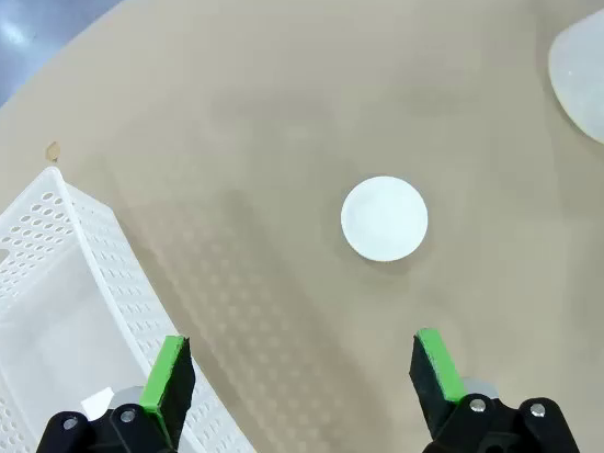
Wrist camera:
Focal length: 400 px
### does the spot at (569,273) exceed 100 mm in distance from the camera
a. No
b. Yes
b

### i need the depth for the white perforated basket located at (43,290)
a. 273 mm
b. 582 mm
a

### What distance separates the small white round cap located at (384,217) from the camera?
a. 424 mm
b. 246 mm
b

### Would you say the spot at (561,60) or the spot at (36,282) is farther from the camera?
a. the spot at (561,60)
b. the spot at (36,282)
b

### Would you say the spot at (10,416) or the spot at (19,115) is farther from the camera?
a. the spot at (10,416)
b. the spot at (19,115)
b

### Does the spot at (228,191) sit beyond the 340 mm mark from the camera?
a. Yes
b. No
b

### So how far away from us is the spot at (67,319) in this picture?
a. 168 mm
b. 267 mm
b

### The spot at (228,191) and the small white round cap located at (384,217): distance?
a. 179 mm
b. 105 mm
b

